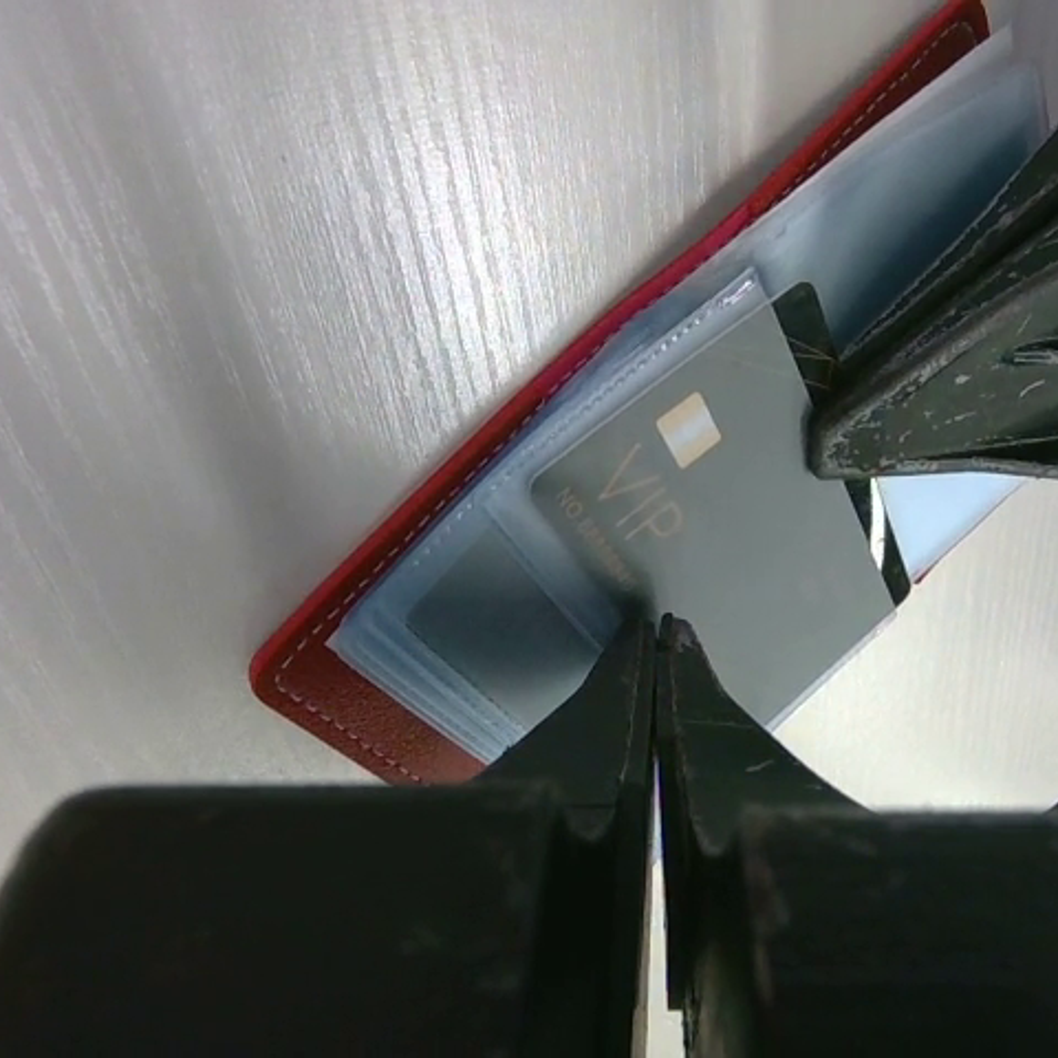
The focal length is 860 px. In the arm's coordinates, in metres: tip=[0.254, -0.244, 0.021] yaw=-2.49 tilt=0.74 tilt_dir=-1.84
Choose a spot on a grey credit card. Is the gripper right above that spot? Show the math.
Grey credit card: at (691, 505)
Going straight down, the gripper lands at: (618, 612)
Offset right in the image ≈ 0.009 m
Offset up in the image ≈ 0.023 m
Image right, in the arm's axes = (cos(yaw), sin(yaw)) = (cos(-2.49), sin(-2.49)) = (-0.795, -0.606)
Image up, in the arm's axes = (-sin(yaw), cos(yaw)) = (0.606, -0.795)
Move = offset right · image right + offset up · image up = 0.009 · (-0.795, -0.606) + 0.023 · (0.606, -0.795) = (0.007, -0.024) m
Goal = tip + move = (0.254, -0.244) + (0.007, -0.024) = (0.261, -0.268) m
Length of the move = √(0.007² + (-0.024)²) = 0.025 m
Lined up (within 0.02 m)? 0.025 ≥ 0.02, so no
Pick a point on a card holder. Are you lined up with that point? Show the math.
Card holder: at (303, 677)
Going straight down, the gripper lands at: (618, 612)
Offset right in the image ≈ -0.055 m
Offset up in the image ≈ 0.010 m (as if seen from straight overhead; perspective puts the point's pixel below the landing spot)
Image right, in the arm's axes = (cos(yaw), sin(yaw)) = (cos(-2.49), sin(-2.49)) = (-0.795, -0.606)
Image up, in the arm's axes = (-sin(yaw), cos(yaw)) = (0.606, -0.795)
Move = offset right · image right + offset up · image up = -0.055 · (-0.795, -0.606) + 0.010 · (0.606, -0.795) = (0.050, 0.025) m
Goal = tip + move = (0.254, -0.244) + (0.050, 0.025) = (0.304, -0.219) m
Length of the move = √(0.050² + 0.025²) = 0.056 m
Lined up (within 0.02 m)? 0.056 ≥ 0.02, so no
